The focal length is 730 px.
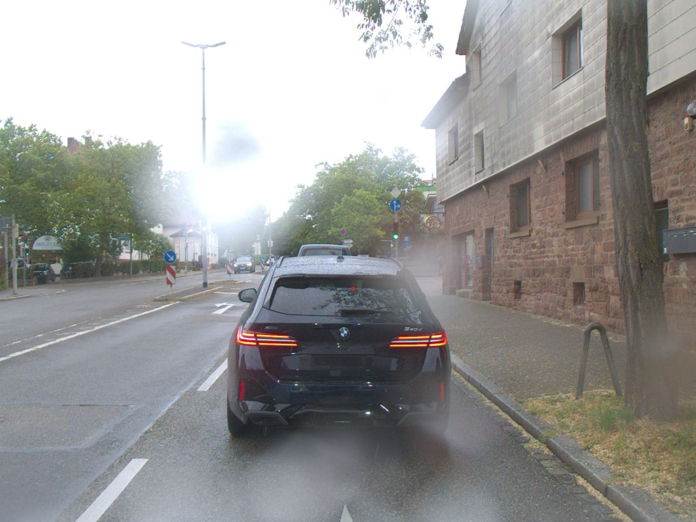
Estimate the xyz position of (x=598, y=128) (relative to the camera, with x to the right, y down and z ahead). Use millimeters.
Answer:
(4669, -2368, 13622)

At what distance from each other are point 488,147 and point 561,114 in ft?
18.5

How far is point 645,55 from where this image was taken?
5916mm

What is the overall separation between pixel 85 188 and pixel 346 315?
51883 mm

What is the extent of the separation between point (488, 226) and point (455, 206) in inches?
164

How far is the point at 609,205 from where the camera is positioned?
43.2 feet

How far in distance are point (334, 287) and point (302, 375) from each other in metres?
0.67

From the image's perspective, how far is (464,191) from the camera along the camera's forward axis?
2408 centimetres

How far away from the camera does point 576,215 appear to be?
15166 millimetres

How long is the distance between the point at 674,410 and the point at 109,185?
5339 cm

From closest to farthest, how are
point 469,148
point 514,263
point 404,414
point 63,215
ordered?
point 404,414
point 514,263
point 469,148
point 63,215

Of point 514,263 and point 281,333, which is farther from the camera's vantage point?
point 514,263

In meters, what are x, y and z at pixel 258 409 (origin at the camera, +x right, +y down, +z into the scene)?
(-0.66, 1.04, 5.40)

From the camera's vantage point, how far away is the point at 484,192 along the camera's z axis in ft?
71.5

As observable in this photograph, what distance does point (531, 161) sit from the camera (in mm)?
17475

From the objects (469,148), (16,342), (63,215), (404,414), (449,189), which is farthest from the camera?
(63,215)

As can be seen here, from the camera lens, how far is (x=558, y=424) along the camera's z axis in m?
6.15

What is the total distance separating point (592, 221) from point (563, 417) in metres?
8.00

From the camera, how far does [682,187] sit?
35.2 ft

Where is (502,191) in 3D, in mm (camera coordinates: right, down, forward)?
(4227, -1802, 19929)

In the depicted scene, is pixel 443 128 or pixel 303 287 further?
pixel 443 128

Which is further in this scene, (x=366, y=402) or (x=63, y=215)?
(x=63, y=215)

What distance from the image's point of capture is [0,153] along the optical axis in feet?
174
